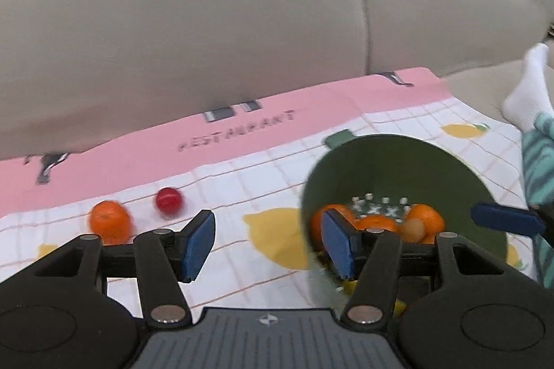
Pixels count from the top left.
In camera coordinates, the small glossy red round fruit at pixel (170, 201) has a depth of 34 centimeters.
The true width of the small glossy red round fruit at pixel (170, 201) is 3 centimeters.
